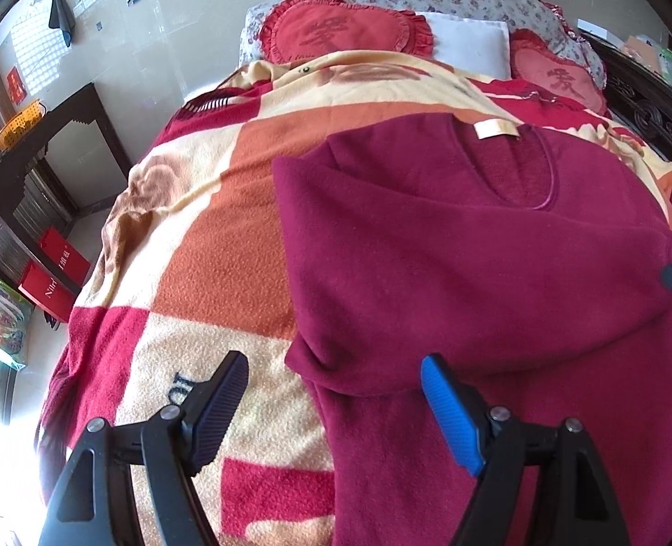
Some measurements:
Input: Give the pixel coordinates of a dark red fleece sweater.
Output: [460, 261]
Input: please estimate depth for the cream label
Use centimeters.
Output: 20.1 centimetres
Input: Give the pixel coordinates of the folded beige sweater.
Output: no folded beige sweater in view
